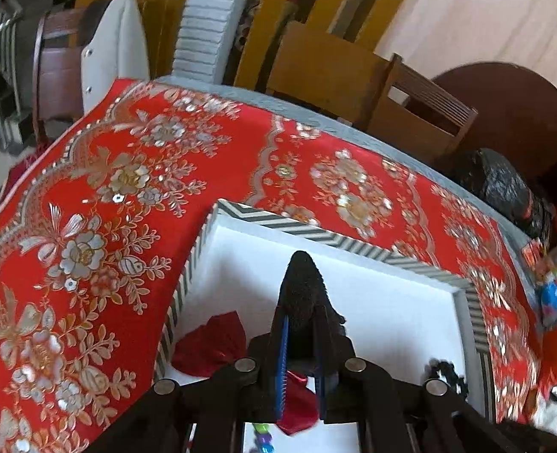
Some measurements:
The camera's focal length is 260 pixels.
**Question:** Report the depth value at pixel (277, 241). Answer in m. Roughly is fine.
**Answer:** around 0.26 m

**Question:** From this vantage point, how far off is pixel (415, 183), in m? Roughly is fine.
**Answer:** around 0.44 m

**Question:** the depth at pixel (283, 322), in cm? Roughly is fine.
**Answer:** around 10 cm

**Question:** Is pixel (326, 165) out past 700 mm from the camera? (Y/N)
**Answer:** N

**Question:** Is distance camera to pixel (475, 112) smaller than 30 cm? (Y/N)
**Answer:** N

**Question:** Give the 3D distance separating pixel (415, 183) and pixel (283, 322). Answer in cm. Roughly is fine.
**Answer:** around 44 cm

